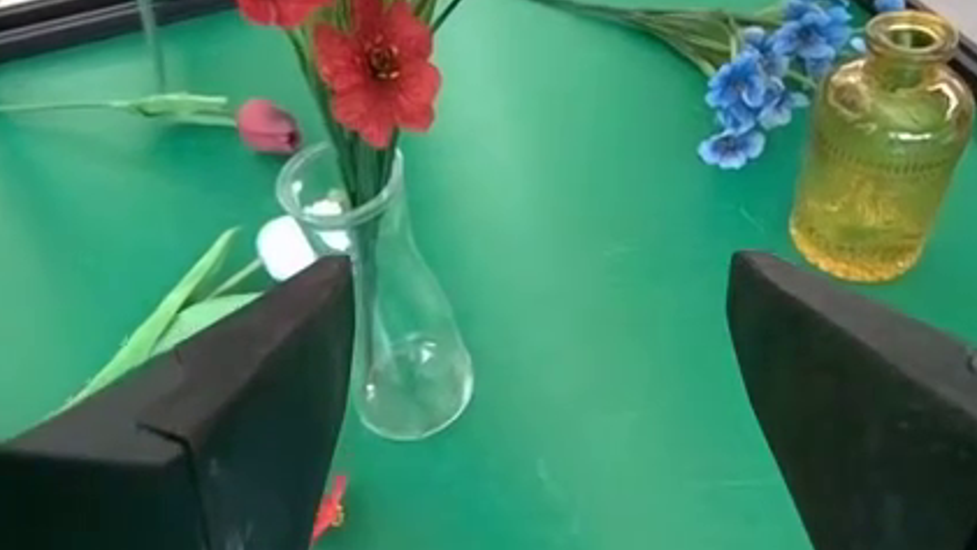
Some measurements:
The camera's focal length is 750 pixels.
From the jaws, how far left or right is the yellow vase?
right 6.9 inches
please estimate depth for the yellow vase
12.7 inches
